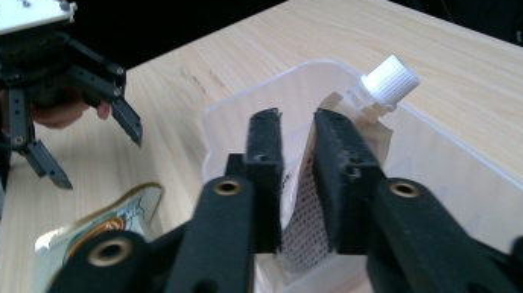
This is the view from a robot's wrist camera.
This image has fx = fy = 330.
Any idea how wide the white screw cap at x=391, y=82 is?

1.7 centimetres

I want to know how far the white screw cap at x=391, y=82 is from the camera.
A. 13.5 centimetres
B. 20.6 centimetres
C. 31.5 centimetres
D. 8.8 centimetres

A

